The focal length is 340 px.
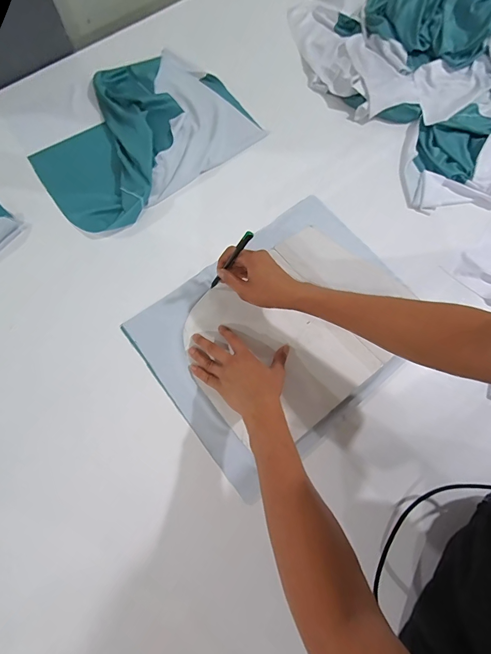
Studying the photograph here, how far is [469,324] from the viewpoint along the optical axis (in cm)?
36.9

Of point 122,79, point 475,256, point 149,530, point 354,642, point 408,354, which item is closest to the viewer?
point 354,642

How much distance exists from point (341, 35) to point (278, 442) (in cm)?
95.6

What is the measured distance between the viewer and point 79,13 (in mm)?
912

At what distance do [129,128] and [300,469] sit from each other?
28.35 inches

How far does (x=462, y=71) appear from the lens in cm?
75.1

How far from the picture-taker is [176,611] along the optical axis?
45.5cm

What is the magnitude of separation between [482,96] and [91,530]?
3.607ft

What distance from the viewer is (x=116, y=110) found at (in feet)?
2.354

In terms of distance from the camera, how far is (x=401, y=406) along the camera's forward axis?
0.559 m

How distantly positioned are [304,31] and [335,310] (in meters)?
0.786

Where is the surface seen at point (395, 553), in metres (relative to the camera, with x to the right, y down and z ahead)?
(0.213, 0.322, 0.490)

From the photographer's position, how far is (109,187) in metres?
0.681

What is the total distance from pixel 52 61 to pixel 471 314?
0.993 metres

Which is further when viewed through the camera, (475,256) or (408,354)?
(475,256)

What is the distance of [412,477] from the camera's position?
0.520 metres

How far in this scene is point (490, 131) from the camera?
70.8cm

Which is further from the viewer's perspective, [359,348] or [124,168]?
[124,168]

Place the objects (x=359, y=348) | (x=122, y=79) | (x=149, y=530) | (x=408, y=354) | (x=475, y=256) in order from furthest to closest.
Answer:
(x=122, y=79), (x=475, y=256), (x=359, y=348), (x=149, y=530), (x=408, y=354)

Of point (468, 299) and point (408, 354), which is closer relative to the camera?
point (408, 354)

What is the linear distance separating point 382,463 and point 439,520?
0.353 feet

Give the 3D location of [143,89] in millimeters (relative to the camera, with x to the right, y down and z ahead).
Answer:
(-223, -519, 752)

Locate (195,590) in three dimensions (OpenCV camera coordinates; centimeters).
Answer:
(-6.9, 35.9, 46.8)
